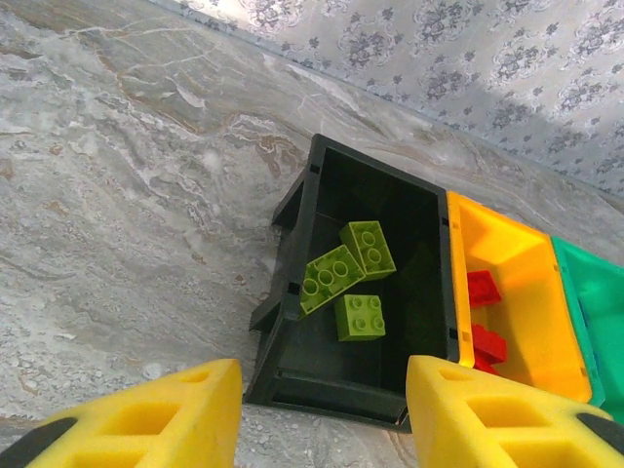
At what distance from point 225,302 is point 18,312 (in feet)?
0.399

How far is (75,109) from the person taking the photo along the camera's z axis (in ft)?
0.960

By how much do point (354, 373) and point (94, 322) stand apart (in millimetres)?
182

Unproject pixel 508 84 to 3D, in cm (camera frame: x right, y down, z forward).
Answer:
(24.5, -19.2, 48.5)

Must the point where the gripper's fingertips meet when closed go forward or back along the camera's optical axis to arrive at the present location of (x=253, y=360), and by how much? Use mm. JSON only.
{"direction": "forward", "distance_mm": 171}

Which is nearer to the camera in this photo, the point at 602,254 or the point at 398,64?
the point at 398,64

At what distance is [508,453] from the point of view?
0.055m

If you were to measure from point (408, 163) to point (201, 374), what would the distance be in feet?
1.298

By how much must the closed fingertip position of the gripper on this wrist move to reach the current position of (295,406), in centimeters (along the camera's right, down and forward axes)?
(-1.4, 6.9, 13.8)

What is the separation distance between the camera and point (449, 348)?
0.240m

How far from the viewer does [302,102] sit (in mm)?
408

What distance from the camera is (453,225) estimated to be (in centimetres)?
29.7

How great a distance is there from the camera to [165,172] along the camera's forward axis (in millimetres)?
302

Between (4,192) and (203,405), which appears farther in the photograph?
(4,192)

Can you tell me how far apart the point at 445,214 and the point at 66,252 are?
10.60 inches

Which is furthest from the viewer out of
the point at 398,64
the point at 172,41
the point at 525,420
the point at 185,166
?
the point at 398,64

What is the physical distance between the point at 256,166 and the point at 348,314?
0.505 ft

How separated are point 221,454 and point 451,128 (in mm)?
515

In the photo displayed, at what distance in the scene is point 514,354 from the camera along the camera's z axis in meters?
0.331

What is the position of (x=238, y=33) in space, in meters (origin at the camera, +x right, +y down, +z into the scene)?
(-0.088, -0.225, 0.425)

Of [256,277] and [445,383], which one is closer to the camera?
[445,383]

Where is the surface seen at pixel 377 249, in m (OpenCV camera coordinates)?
(0.053, 0.013, 0.336)

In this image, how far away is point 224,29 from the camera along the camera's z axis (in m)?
0.417

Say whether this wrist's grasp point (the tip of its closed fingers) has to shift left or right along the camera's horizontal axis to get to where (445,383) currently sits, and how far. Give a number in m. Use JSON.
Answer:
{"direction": "right", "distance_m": 0.023}

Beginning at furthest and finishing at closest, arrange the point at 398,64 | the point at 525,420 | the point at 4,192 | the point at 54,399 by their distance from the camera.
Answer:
the point at 398,64
the point at 4,192
the point at 54,399
the point at 525,420

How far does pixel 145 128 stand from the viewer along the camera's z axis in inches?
12.28

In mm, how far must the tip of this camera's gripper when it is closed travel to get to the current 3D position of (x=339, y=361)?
206
